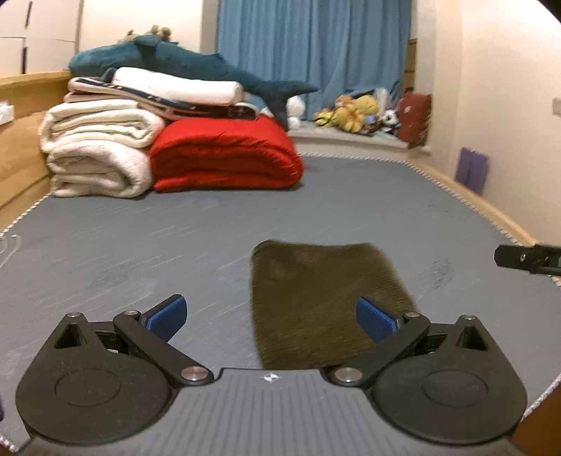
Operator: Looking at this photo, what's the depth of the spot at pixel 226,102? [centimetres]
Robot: about 93.7 cm
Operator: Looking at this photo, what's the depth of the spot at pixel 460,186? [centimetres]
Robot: about 117.0 cm
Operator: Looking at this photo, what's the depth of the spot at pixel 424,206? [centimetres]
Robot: about 102.4 cm
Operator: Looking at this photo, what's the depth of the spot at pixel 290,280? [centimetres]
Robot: about 47.4 cm
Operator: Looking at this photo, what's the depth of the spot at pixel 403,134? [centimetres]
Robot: about 154.6 cm
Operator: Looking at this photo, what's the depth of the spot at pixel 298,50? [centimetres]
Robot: about 175.3 cm
